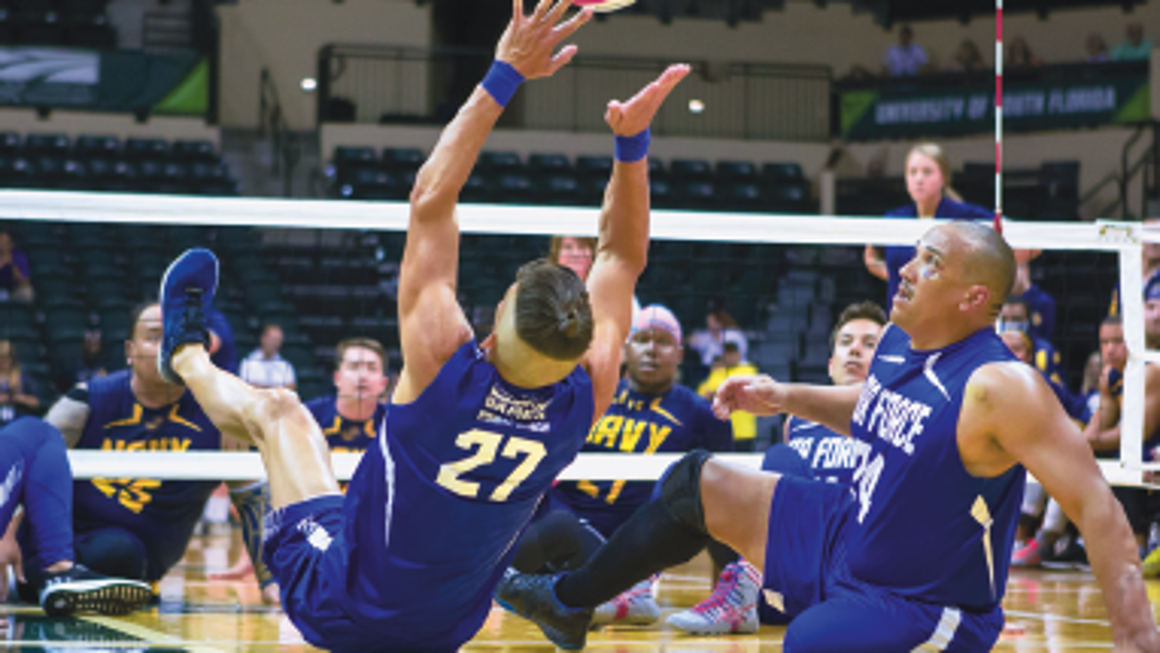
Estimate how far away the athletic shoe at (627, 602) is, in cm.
542.2
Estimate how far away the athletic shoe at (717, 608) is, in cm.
525.4
